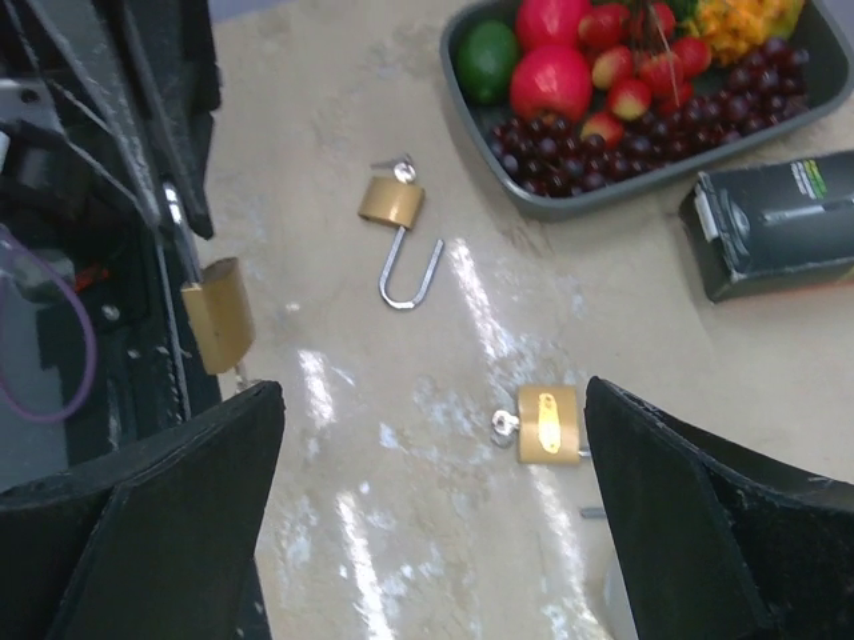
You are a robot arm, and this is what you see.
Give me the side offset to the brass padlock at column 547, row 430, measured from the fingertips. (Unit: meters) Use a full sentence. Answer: To line the gripper up with the brass padlock at column 547, row 430, it needs to move 0.094 meters to the right.
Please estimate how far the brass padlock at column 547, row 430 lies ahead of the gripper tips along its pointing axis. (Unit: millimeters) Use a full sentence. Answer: For the fingertips to be even with the brass padlock at column 547, row 430, the arm must advance 135 millimeters.
